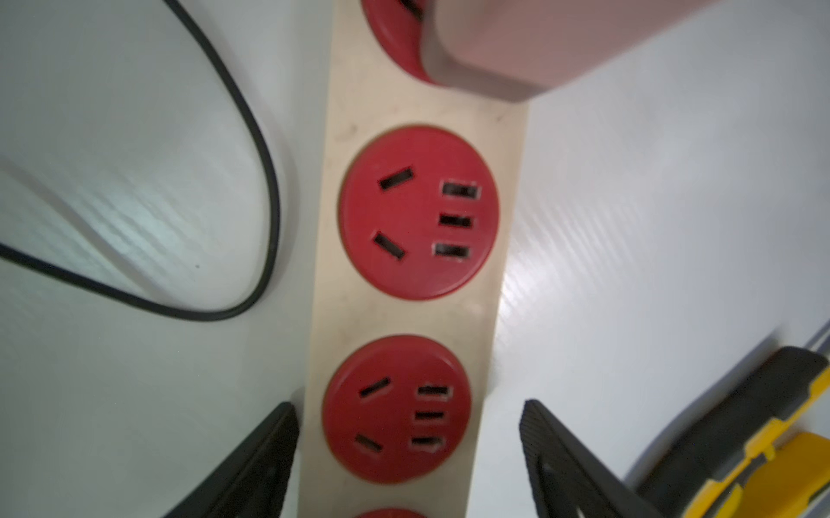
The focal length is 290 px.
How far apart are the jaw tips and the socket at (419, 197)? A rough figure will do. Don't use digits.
Seven centimetres

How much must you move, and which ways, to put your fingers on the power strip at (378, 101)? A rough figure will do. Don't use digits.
One centimetre left, then nine centimetres up, then one centimetre forward

